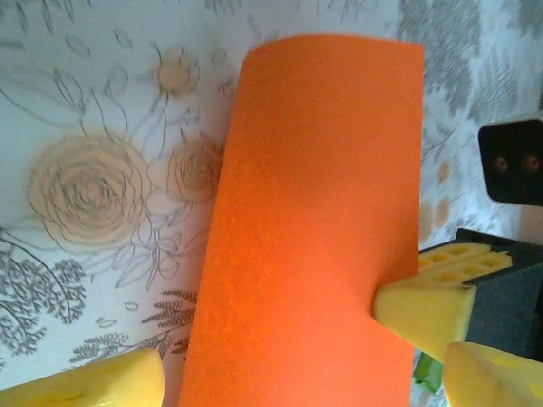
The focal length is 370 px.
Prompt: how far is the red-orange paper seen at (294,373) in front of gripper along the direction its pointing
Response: 3.6 cm

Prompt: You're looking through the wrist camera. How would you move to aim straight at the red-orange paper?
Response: Left 0.3 cm, down 4.2 cm

